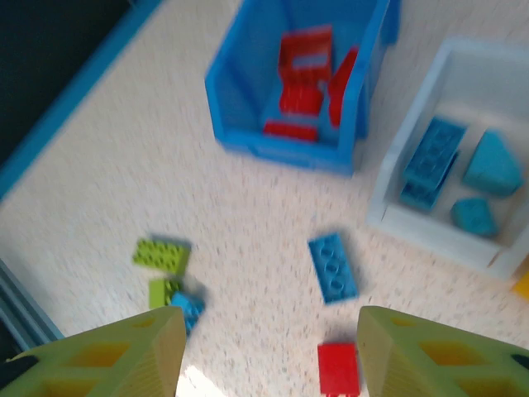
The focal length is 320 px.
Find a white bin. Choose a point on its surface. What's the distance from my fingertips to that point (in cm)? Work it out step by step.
Where the fingertips would meet: at (270, 322), depth ≈ 9.3 cm
White bin: at (431, 236), depth ≈ 27.4 cm
Forward = object depth - fingertip depth = 27.4 - 9.3 = 18.1 cm
Right of the fingertips ≈ 14.0 cm
Down from the fingertips ≈ -0.5 cm
Total distance = sqrt(forward^2 + right^2 + down^2) = sqrt(18.1^2 + 14.0^2 + (-0.5)^2) = 22.9 cm
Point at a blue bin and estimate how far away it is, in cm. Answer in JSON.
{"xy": [281, 146], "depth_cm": 33.0}
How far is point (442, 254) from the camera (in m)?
0.275
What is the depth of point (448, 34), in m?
0.382
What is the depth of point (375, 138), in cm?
36.3
